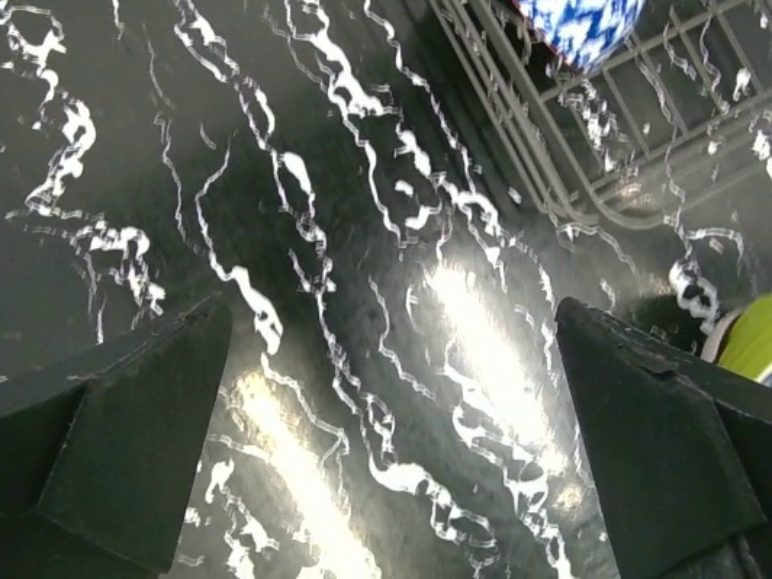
What is the current distance between the fingertips and the dish rack at (743, 26), in metres? No need to be exact. 0.37
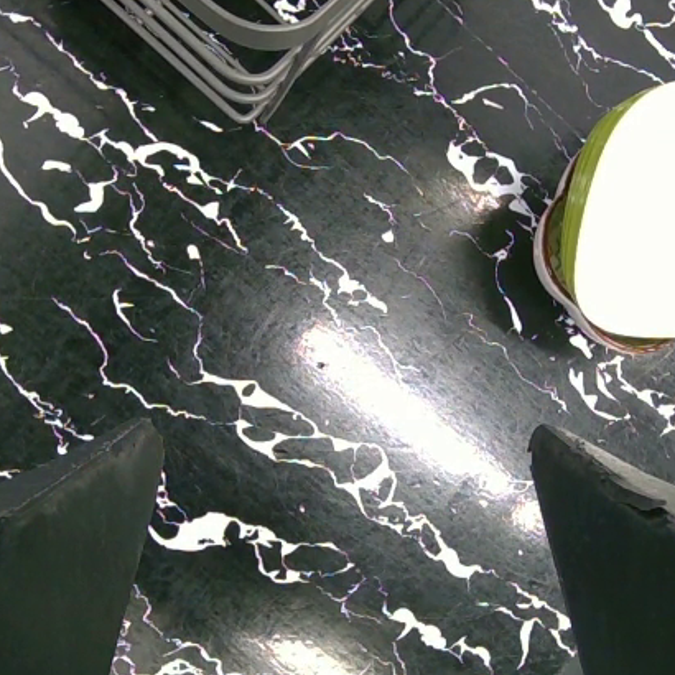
What is the current distance between the fingertips and the dish rack at (242, 25), in metres? No need to be exact. 0.12
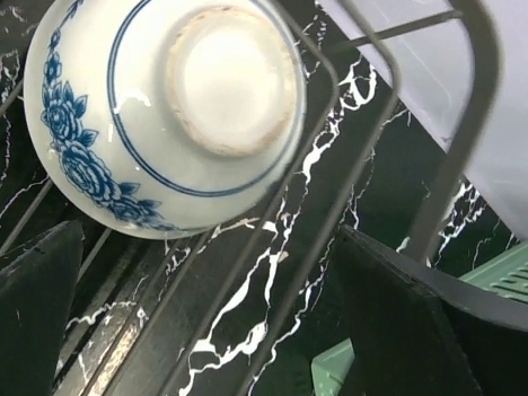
What is the current distance between the fingertips and the white bowl at (164, 95), in metres? No need to be exact. 0.05
